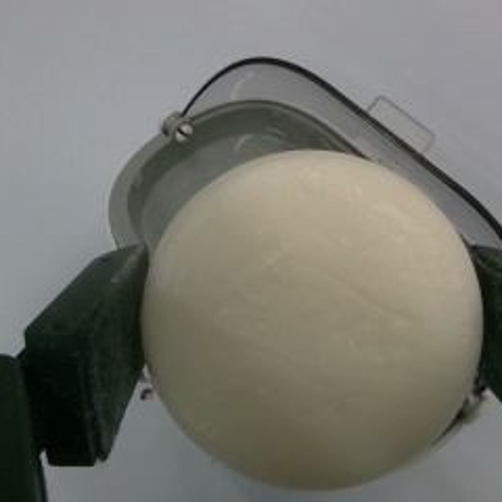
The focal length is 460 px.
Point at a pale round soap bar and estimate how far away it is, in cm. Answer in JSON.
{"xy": [310, 316], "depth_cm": 7.5}
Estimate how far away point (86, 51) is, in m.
0.238
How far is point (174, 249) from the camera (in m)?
0.082
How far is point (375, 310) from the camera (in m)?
0.075
